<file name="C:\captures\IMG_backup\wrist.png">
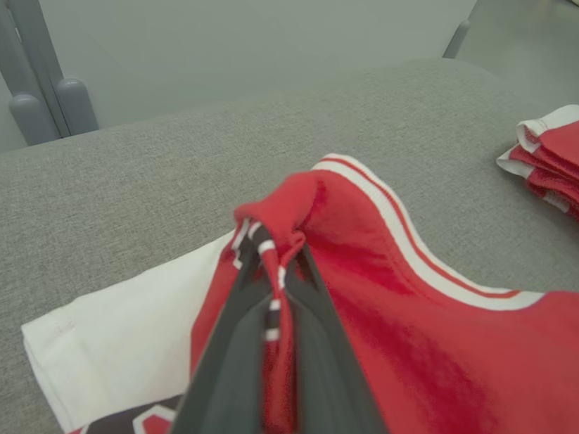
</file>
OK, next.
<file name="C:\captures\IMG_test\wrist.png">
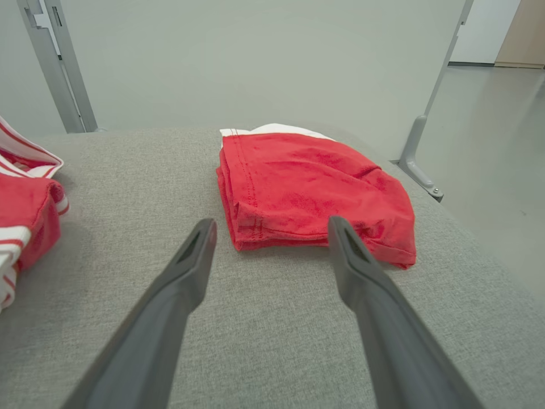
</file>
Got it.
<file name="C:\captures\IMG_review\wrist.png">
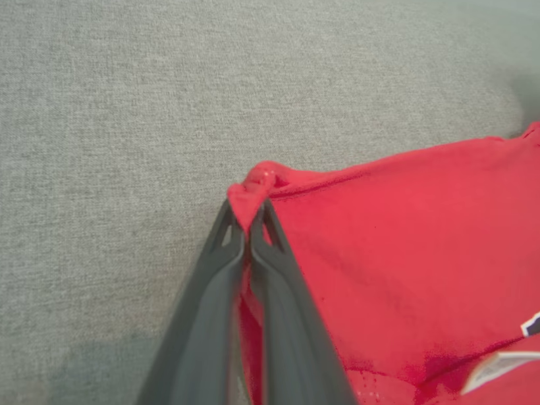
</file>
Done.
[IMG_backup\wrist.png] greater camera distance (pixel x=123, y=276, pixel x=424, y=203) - Pixel x=424, y=203
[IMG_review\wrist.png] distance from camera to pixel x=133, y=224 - 13.3 cm
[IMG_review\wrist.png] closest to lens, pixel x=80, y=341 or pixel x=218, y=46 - Pixel x=80, y=341
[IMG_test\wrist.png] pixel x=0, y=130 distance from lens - 23.2 cm
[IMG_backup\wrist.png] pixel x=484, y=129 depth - 33.1 cm
